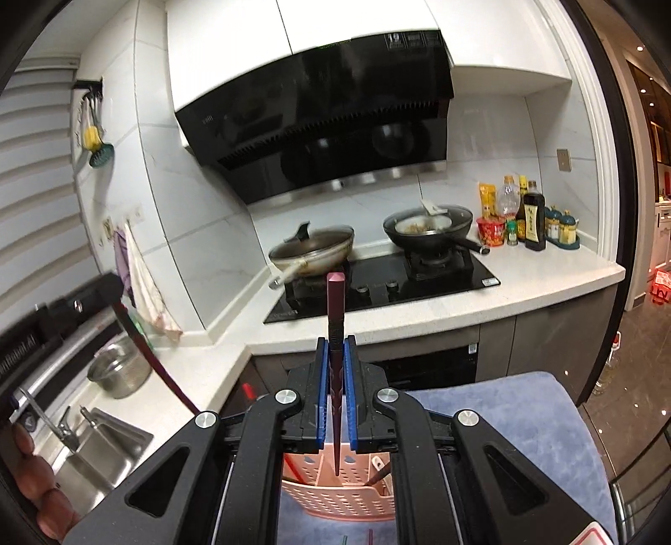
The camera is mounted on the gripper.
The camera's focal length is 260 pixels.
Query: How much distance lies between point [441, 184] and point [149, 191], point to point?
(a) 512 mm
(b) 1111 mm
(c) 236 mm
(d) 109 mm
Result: b
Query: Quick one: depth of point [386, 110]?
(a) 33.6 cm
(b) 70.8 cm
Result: b
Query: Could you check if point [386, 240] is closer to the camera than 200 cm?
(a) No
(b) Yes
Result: b
